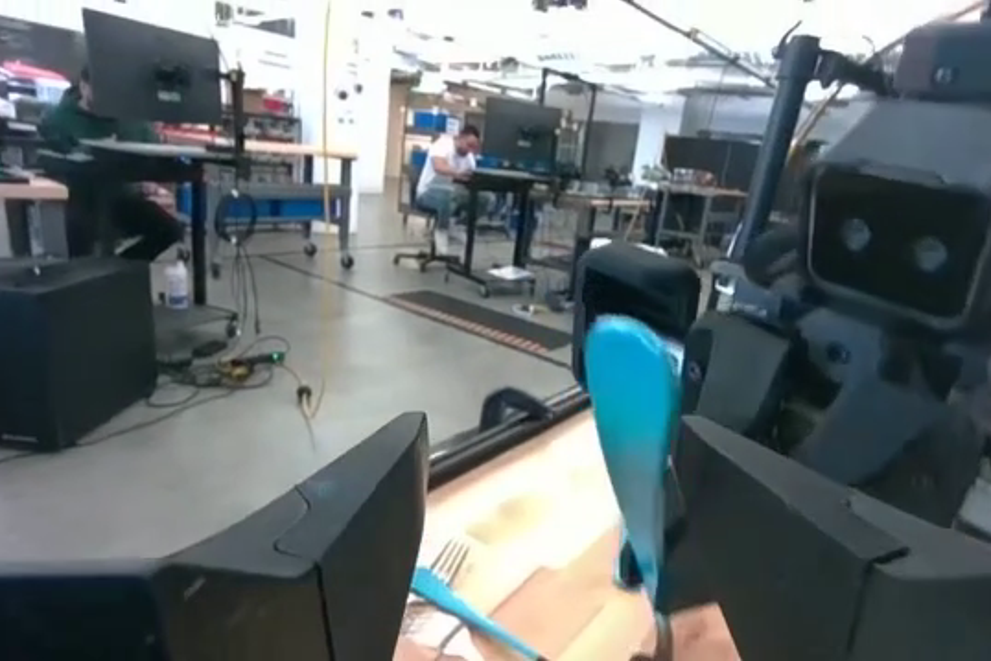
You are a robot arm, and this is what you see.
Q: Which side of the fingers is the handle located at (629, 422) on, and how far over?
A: With respect to the gripper tips, the lateral displacement of the handle located at (629, 422) is 0.5 inches right.
